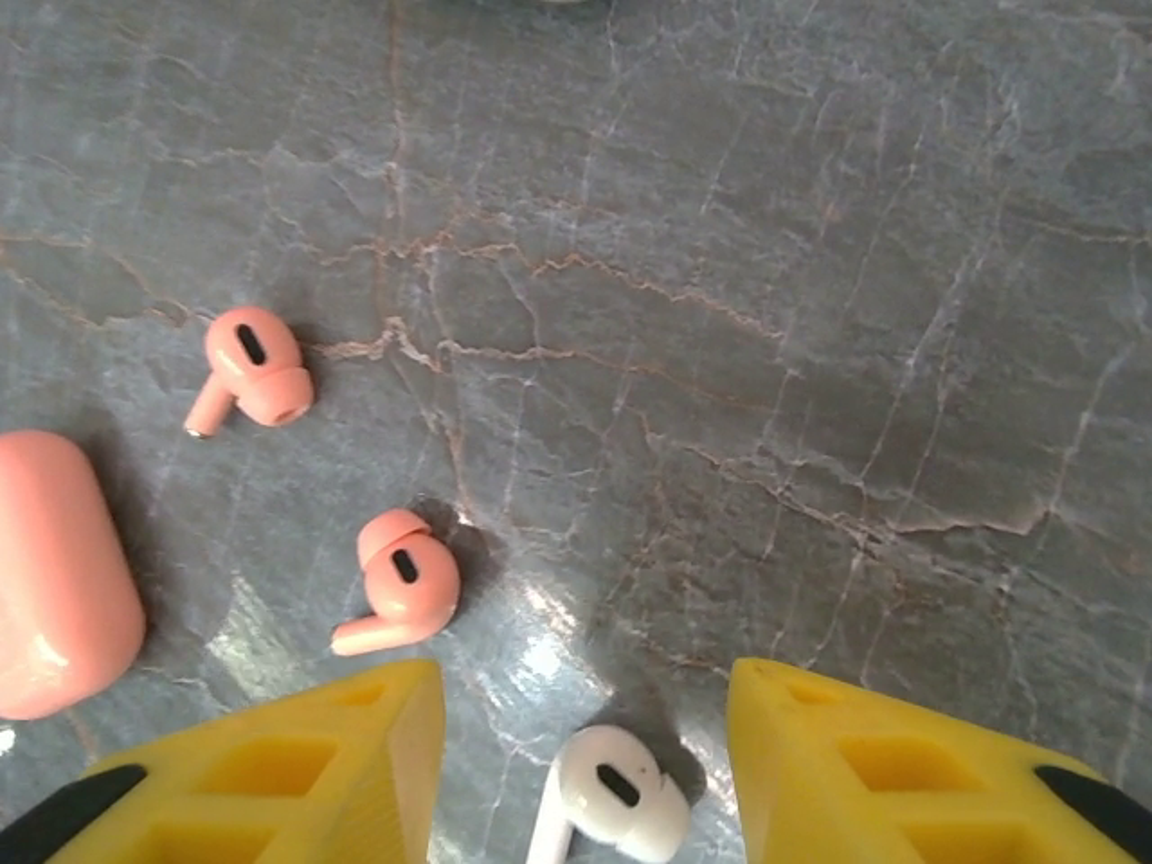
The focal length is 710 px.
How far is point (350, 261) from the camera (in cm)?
13.2
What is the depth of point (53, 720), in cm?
17.2
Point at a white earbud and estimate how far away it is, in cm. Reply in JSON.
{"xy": [605, 787], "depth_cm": 10.5}
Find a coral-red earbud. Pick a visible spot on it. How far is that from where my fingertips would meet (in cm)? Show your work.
Where the fingertips would meet: pixel (586, 690), depth ~ 9.3 cm
Coral-red earbud: pixel (261, 377), depth ~ 12.8 cm
Forward = object depth - fingertip depth = 12.8 - 9.3 = 3.5 cm
Right of the fingertips ~ -5.9 cm
Down from the fingertips ~ -4.4 cm
Total distance = sqrt(forward**2 + right**2 + down**2) = sqrt(3.5**2 + (-5.9)**2 + (-4.4)**2) = 8.1 cm
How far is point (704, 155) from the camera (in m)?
0.106
